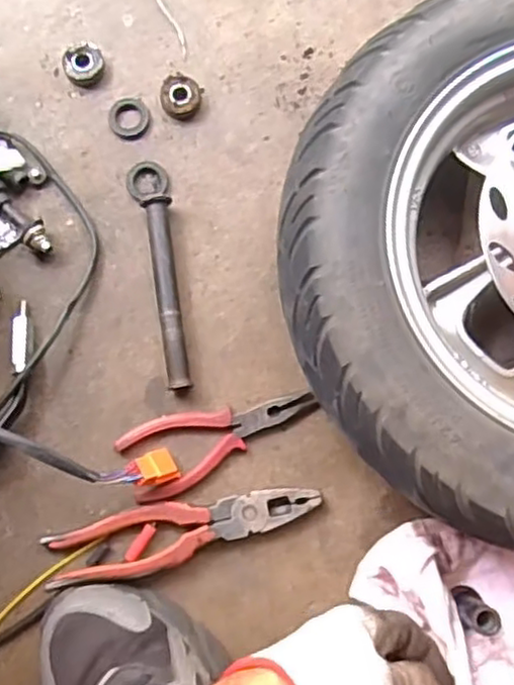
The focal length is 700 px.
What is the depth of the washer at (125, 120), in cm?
53.5
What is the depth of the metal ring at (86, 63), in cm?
54.1
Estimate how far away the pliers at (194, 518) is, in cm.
48.3
